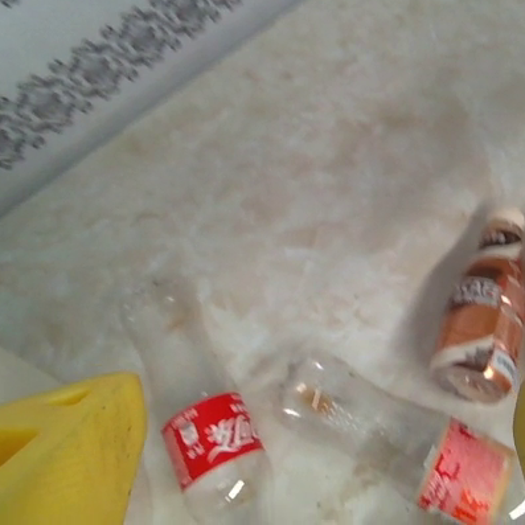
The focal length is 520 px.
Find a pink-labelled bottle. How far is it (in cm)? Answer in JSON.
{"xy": [221, 466], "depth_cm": 34.0}
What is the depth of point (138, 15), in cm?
52.7
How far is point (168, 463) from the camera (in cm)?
39.9
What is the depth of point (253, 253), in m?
0.48
